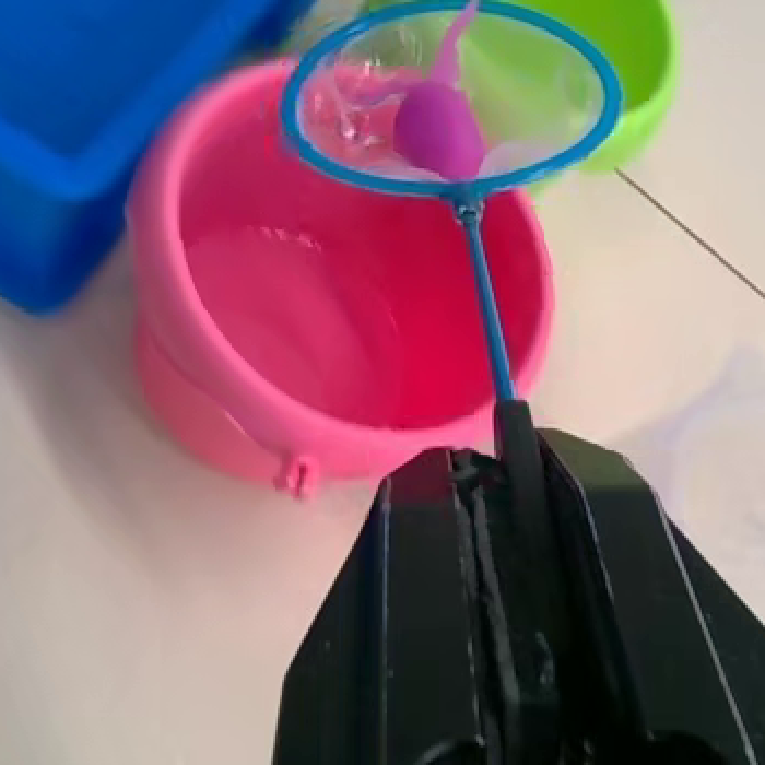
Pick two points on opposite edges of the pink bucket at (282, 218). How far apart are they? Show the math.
Real span ~ 10.7 cm
Endpoints: (249, 69), (340, 478)
Span in the image = sqrt((340 - 249)**2 + (478 - 69)**2) = 419 px
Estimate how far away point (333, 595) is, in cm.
6.9
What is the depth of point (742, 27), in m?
0.487
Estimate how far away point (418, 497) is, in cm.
7.6
